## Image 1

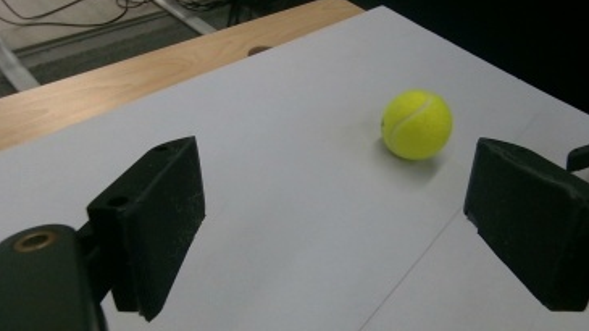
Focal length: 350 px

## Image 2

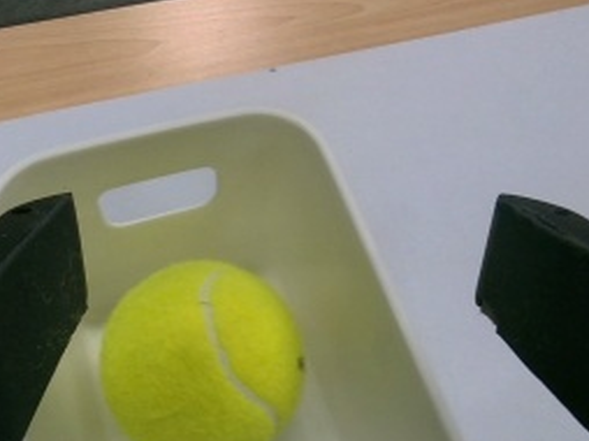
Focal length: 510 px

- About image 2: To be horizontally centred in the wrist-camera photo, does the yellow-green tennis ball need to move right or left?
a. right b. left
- a.
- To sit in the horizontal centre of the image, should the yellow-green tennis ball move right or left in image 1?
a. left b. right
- a.
